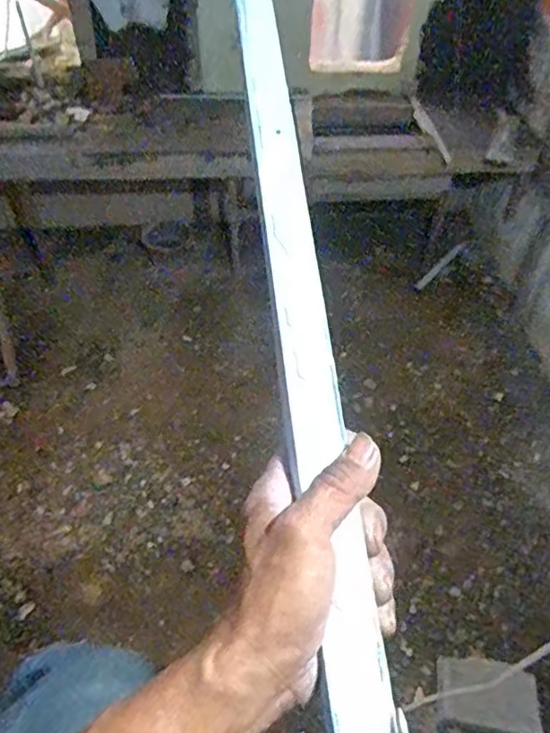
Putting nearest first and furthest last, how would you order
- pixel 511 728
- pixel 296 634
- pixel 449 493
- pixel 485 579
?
pixel 296 634 → pixel 511 728 → pixel 485 579 → pixel 449 493

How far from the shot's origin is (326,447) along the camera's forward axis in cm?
32.6

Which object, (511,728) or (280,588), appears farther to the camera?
(511,728)

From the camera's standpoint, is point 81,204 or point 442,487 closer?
point 81,204

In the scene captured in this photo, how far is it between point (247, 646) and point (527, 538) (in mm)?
2368

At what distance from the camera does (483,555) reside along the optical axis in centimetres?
232.9

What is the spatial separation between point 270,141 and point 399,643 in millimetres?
2185

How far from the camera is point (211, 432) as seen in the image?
1.589 ft

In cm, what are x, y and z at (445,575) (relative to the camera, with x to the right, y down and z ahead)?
(65.8, 80.5, 232.1)

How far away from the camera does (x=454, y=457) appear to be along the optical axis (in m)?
2.766

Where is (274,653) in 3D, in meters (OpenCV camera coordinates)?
(0.000, 0.131, 0.275)

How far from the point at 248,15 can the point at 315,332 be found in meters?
0.280

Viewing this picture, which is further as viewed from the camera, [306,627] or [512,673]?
[512,673]

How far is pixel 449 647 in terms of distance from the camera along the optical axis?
216.2 cm

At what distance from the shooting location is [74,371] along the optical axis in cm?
38.8

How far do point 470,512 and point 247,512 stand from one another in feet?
7.762

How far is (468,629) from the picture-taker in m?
2.168

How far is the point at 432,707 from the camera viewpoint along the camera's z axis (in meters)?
2.083

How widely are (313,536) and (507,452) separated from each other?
2.697 m

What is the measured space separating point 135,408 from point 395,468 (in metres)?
2.485

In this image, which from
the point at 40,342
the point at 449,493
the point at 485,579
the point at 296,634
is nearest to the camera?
the point at 296,634

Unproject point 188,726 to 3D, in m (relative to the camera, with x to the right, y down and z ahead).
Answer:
(-0.038, 0.159, 0.269)

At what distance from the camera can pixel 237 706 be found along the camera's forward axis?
0.273m
